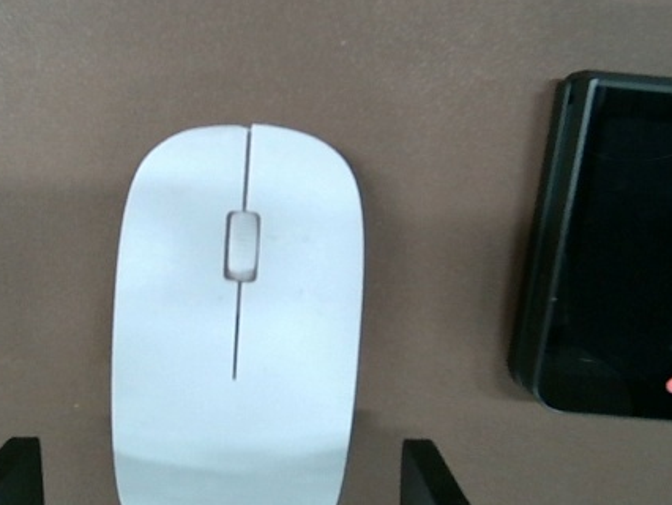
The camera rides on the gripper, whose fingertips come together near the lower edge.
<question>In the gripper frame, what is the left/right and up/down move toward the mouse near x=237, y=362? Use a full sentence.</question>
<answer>The horizontal and vertical correction to target the mouse near x=237, y=362 is 0.5 cm right and 4.0 cm up.</answer>
